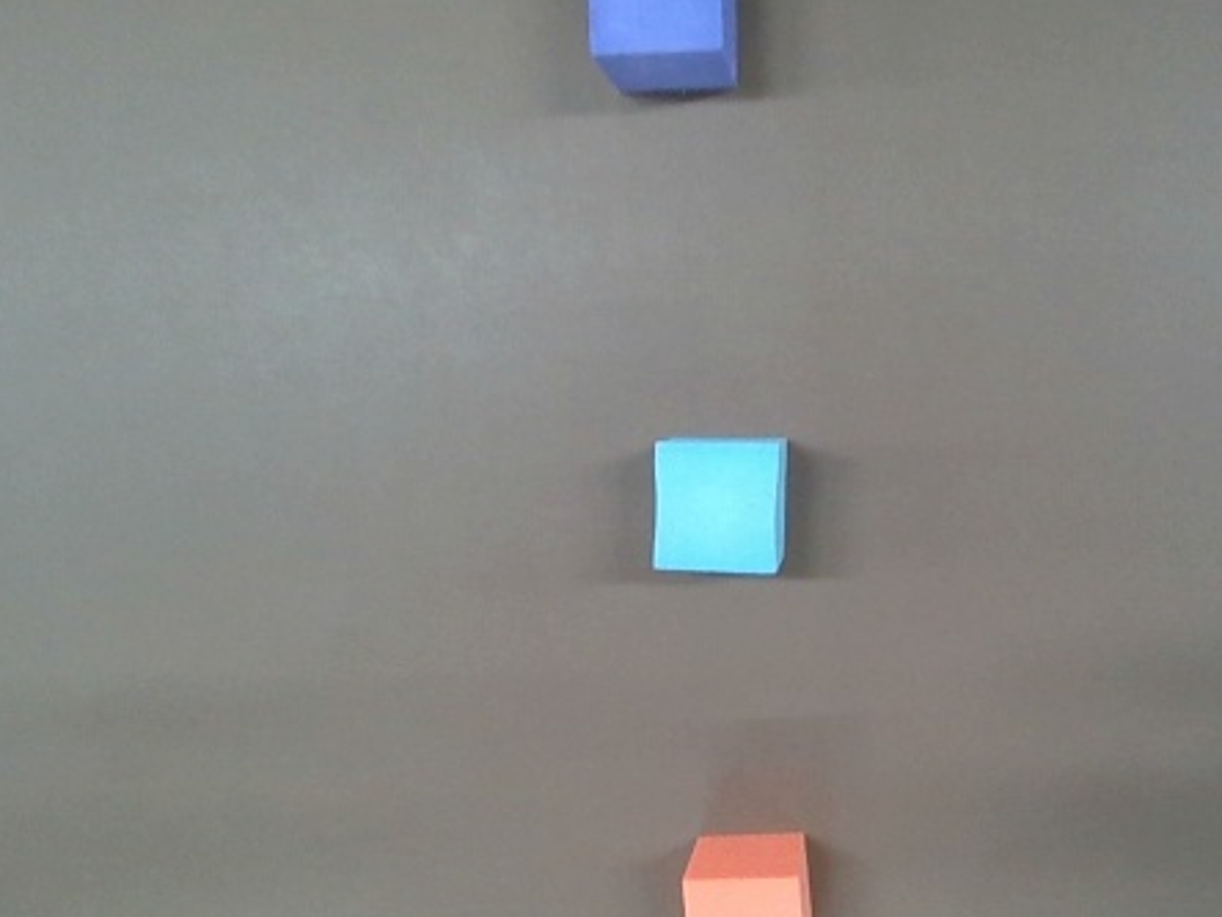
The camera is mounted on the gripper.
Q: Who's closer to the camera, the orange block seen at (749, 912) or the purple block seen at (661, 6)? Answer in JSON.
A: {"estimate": "purple block"}
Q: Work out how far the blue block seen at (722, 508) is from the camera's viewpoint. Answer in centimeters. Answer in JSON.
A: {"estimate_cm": 51.5}
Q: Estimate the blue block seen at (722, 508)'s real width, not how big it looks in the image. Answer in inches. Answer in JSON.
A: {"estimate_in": 2.5}
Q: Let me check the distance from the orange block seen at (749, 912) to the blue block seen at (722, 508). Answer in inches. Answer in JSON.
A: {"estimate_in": 8.2}
